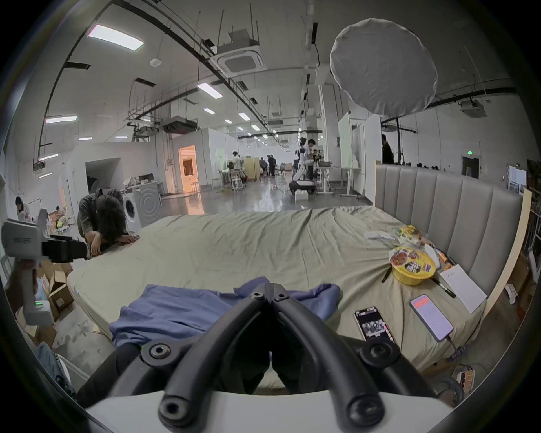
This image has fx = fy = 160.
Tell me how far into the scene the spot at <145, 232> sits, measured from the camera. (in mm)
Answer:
~989 millimetres
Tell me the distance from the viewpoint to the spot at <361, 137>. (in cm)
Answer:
~299 centimetres
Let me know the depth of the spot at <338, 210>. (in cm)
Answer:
~113 centimetres
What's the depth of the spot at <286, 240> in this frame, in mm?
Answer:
~761 millimetres
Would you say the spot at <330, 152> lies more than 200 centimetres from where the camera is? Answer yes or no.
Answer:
yes
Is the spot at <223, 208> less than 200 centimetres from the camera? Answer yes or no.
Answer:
no
